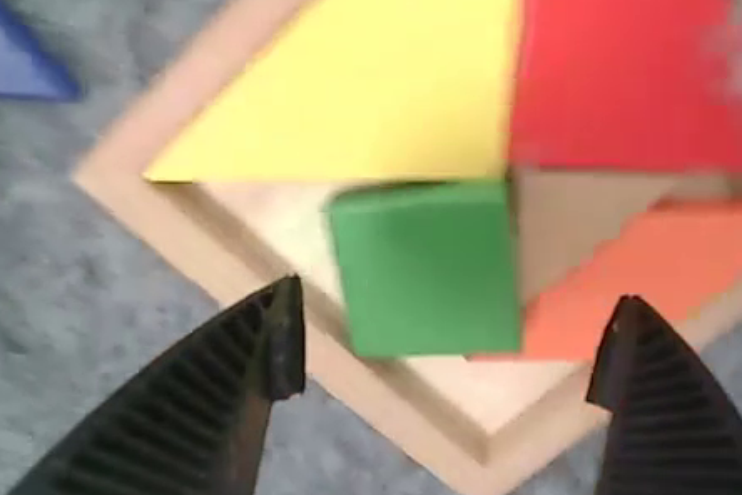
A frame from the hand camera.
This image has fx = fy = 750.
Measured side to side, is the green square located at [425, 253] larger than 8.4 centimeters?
Nope.
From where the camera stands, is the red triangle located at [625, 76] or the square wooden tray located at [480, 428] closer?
Going with the red triangle.
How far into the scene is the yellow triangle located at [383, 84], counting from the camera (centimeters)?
Depth: 14.0 centimeters.
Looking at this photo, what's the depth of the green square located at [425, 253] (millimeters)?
149 millimeters or so.
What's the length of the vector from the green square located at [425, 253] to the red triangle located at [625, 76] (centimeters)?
Approximately 5.1 centimeters.
